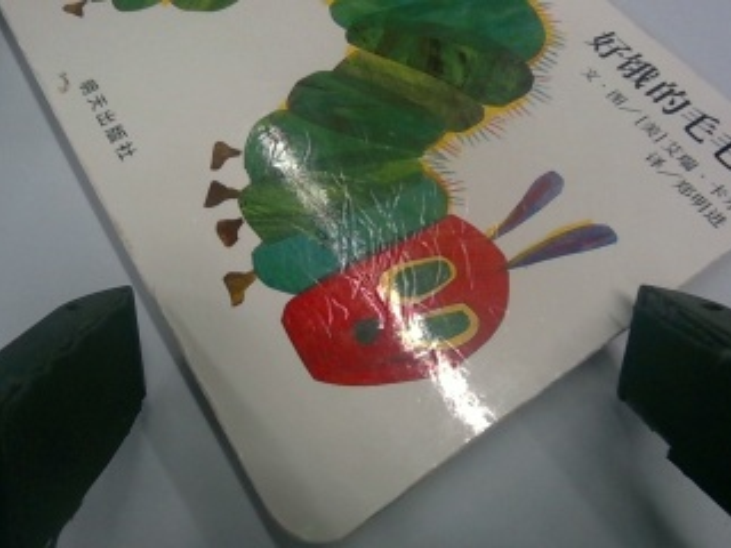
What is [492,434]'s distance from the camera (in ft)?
0.29

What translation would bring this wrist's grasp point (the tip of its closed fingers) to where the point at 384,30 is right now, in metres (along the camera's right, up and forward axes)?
(0.003, 0.062, 0.002)

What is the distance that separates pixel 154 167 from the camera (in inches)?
3.90

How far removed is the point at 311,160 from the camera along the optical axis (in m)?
0.10

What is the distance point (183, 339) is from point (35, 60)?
82 mm

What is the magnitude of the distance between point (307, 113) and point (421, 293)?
0.150ft

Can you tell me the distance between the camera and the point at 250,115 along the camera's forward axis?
0.340 feet

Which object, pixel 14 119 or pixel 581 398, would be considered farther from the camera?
pixel 14 119

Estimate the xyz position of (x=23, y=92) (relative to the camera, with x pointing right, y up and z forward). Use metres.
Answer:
(-0.092, 0.049, 0.127)

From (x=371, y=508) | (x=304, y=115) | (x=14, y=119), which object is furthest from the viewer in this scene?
(x=14, y=119)

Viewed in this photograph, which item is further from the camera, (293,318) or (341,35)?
(341,35)

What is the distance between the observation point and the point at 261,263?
0.09 metres

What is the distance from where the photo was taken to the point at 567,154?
0.10 metres

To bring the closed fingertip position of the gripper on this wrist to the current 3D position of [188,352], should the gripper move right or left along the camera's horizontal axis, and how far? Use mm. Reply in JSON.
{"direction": "left", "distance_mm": 33}

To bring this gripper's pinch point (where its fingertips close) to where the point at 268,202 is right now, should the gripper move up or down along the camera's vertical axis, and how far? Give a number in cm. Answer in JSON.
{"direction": "up", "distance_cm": 2.0}

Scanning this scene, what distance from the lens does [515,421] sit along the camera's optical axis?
89 mm

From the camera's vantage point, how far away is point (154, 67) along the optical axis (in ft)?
0.36

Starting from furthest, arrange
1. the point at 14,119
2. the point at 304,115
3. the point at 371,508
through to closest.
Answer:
1. the point at 14,119
2. the point at 304,115
3. the point at 371,508

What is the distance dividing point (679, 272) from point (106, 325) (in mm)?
98

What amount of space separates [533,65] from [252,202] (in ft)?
0.22

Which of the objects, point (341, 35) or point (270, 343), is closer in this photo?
point (270, 343)

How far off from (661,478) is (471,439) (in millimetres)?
39

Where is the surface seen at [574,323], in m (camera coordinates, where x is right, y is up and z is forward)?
(0.036, -0.009, 0.089)

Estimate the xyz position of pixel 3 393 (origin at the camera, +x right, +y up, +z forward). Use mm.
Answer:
(-41, -14, 53)

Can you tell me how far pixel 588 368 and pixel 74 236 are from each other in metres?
0.11

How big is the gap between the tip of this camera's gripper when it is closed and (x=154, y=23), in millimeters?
85

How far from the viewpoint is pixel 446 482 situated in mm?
88
